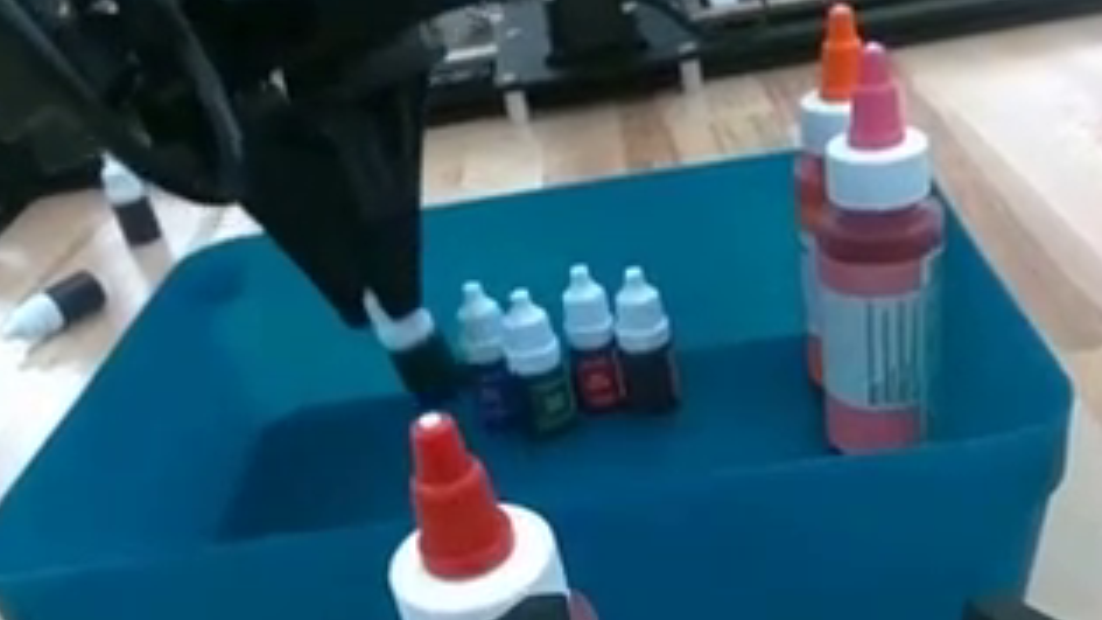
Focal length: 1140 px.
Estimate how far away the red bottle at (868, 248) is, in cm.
30.8
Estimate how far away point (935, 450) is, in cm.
23.6
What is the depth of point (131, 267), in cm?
58.7
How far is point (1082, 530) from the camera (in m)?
0.312
